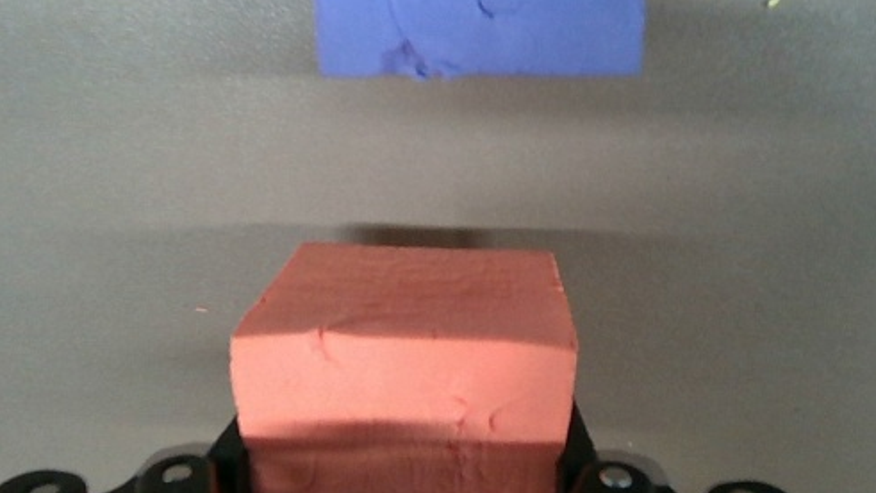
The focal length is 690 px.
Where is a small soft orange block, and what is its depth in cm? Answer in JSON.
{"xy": [404, 377], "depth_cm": 11.9}
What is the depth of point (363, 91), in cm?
19.1
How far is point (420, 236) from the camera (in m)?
0.20
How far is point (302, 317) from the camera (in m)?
0.12
